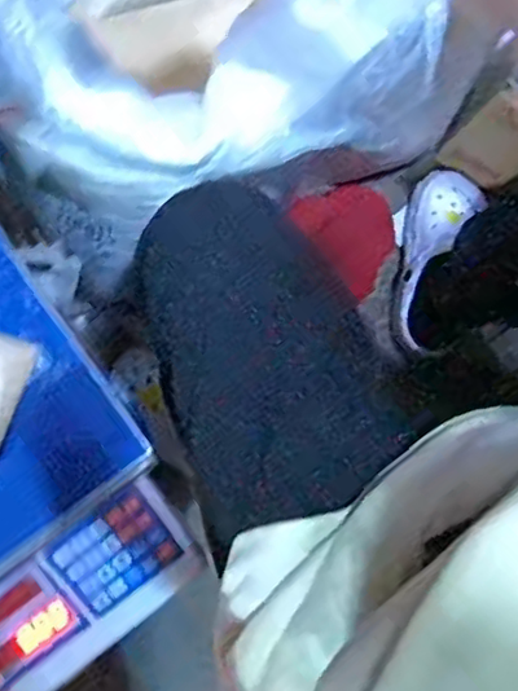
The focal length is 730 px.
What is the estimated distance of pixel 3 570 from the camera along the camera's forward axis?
45.7 centimetres

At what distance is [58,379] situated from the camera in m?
0.48

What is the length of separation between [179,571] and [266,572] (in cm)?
10.9

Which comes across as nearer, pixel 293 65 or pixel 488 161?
pixel 293 65

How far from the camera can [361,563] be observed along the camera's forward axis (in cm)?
41.6

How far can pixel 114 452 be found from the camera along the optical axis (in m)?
0.49

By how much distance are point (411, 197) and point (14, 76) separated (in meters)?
0.58

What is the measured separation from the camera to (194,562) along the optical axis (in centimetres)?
55.4

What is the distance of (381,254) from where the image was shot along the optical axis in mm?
999

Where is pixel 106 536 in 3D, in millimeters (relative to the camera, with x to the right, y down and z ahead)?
(-106, 131, 505)

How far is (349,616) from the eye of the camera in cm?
40.2

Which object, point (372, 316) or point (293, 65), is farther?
point (372, 316)

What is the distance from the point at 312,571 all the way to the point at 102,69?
1.233ft

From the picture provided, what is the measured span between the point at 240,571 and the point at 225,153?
0.981 feet

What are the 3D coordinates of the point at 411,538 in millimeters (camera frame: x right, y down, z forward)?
(79, 102, 412)

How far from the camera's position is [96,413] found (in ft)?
1.59

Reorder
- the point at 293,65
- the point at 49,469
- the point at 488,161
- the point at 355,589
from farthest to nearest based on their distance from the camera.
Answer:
the point at 488,161, the point at 293,65, the point at 49,469, the point at 355,589

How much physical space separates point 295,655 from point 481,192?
26.79 inches

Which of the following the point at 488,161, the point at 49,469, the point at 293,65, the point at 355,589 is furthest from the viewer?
the point at 488,161

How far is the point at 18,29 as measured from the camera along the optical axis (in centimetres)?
50.2

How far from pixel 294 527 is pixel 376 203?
608mm

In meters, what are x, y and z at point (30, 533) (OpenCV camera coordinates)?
(-0.148, 0.121, 0.466)
